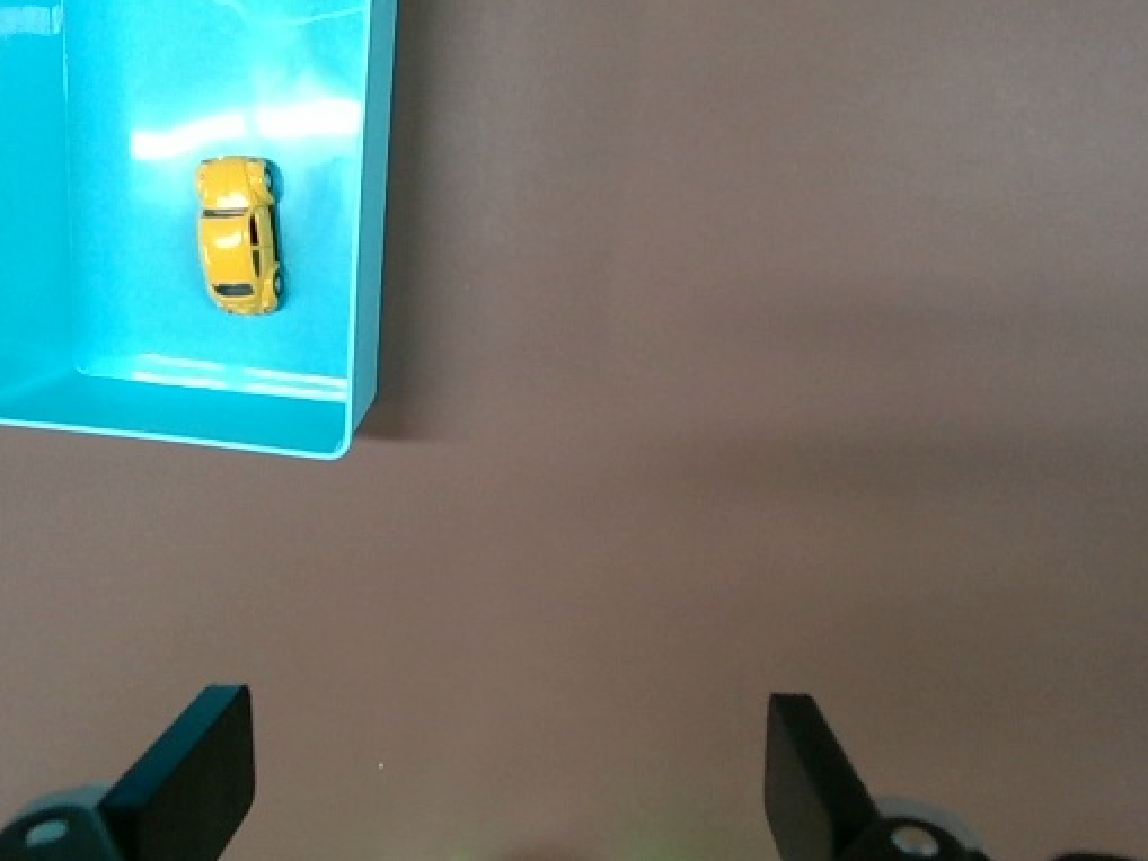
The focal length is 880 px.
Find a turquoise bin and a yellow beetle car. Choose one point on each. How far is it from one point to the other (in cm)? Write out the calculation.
Turquoise bin: pixel (149, 19), depth ≈ 56.9 cm
Yellow beetle car: pixel (235, 183), depth ≈ 57.0 cm
Difference across the image ≈ 12.2 cm
Depth difference = 57.0 - 56.9 = 0.1 cm
Straight-line distance = √(difference across the image² + depth difference²) = √(12.2² + 0.1²) = 12.2 cm
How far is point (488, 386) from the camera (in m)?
0.622
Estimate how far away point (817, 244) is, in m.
0.591
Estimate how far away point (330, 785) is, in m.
0.707
